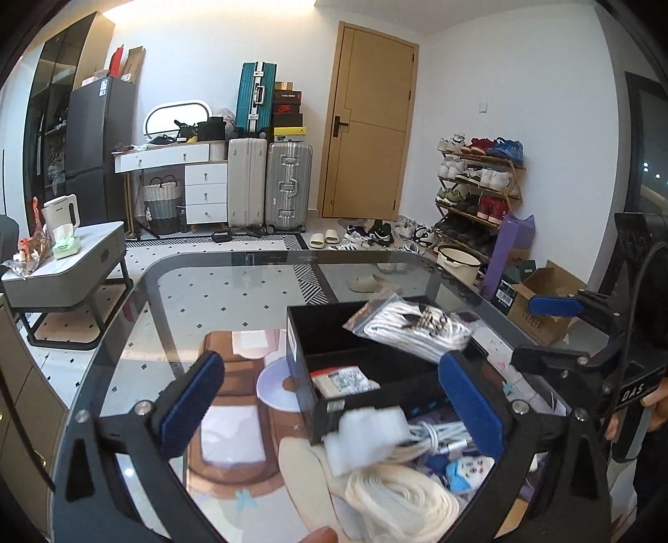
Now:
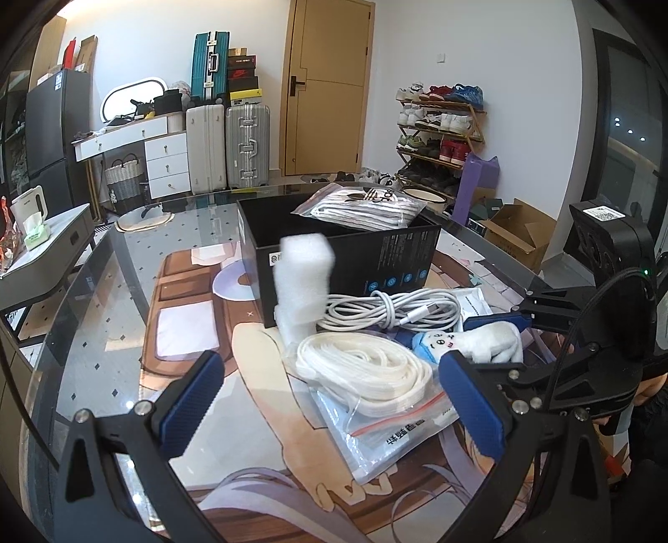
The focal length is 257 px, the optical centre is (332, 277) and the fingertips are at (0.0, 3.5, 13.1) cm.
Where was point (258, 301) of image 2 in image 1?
[305, 415]
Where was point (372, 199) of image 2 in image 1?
[427, 325]
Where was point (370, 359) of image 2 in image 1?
[411, 497]
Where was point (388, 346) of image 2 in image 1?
[426, 482]
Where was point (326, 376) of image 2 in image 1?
[374, 514]
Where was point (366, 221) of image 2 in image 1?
[419, 349]
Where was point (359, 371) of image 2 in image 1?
[401, 512]
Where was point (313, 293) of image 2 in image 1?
[381, 456]
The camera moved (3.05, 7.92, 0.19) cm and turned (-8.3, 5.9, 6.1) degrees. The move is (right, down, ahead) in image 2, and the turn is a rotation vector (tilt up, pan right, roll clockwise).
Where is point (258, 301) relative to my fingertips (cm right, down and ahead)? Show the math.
Match in image 1: (305, 415)
Lens distortion: too large to triangulate
Depth by eye ≈ 20.3 cm
Right of the camera ≈ -6.0 cm
Down from the camera ≈ 1.9 cm
From the fingertips = (right, down, depth) − fingertips = (-6.0, 1.9, 20.3) − (0.0, 3.5, 13.1) = (-6.0, -1.6, 7.2) cm
Between the fingers? no
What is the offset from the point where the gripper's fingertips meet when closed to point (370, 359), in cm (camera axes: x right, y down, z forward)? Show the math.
Match in image 1: (411, 497)
Lens distortion: too large to triangulate
Depth by eye ≈ 14.4 cm
Right of the camera ≈ 2.3 cm
Down from the camera ≈ 4.7 cm
From the fingertips = (right, down, depth) − fingertips = (2.3, 4.7, 14.4) − (0.0, 3.5, 13.1) = (2.3, 1.2, 1.3) cm
Between the fingers? maybe
